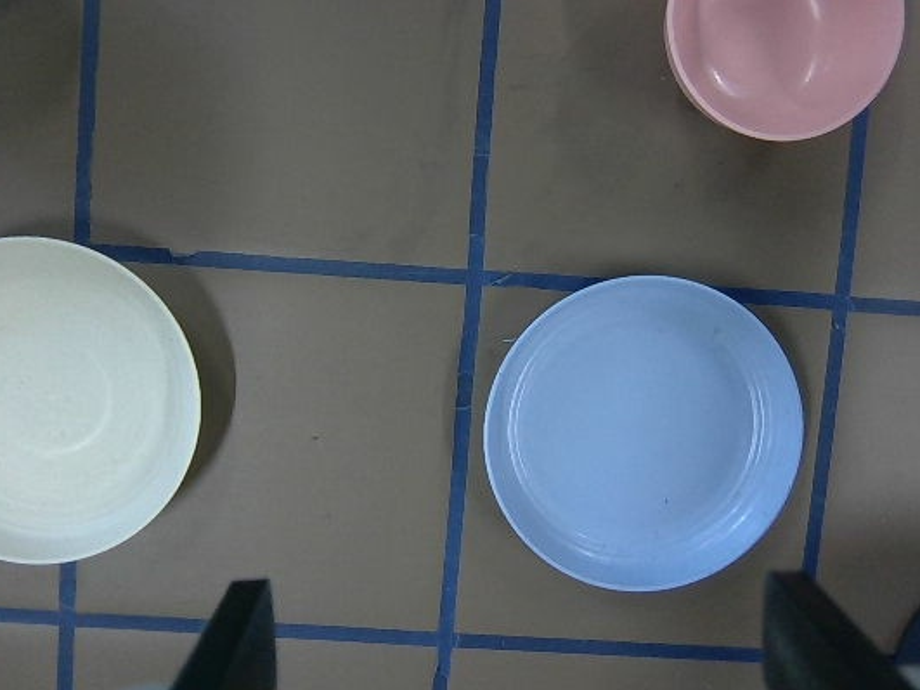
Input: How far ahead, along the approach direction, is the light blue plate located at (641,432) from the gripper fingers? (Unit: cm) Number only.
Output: 36
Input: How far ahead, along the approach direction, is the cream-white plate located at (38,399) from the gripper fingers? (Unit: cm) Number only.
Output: 34
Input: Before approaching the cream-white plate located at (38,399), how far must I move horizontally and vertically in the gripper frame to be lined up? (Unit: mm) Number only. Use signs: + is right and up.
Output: (-272, -40)
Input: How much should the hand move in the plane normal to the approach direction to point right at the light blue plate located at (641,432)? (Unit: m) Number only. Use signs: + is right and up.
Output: (+0.11, -0.07)
